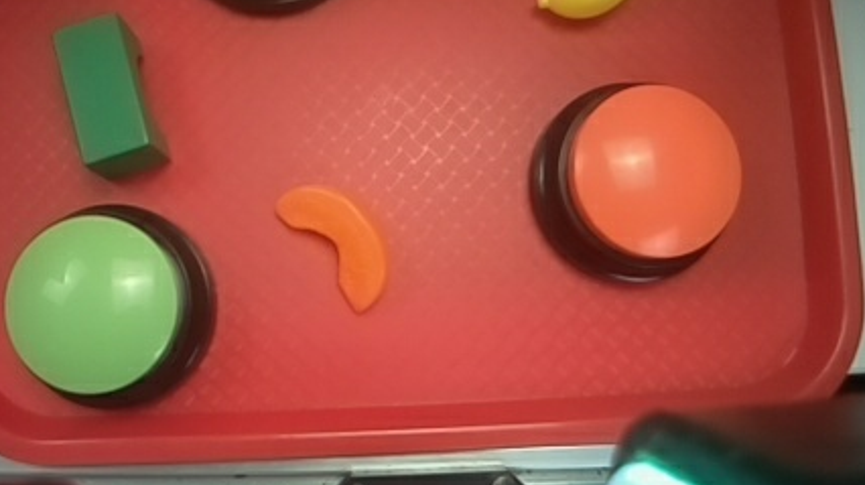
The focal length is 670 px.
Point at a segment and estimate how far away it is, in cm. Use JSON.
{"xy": [340, 242], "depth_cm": 28.9}
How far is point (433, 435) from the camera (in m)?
0.279
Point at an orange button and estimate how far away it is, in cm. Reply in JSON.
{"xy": [646, 177], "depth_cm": 26.4}
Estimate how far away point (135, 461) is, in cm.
27.9
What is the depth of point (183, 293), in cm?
26.7
